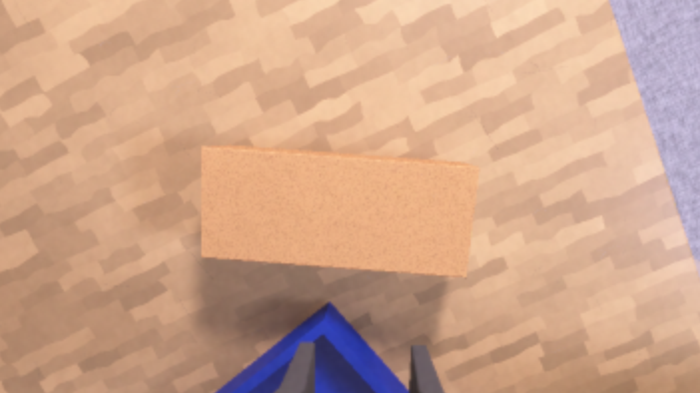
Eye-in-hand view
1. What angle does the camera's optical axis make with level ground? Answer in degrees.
about 83 degrees
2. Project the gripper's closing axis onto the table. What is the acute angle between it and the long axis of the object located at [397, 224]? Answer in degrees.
about 3 degrees
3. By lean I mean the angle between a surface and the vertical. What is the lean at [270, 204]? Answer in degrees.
about 90 degrees
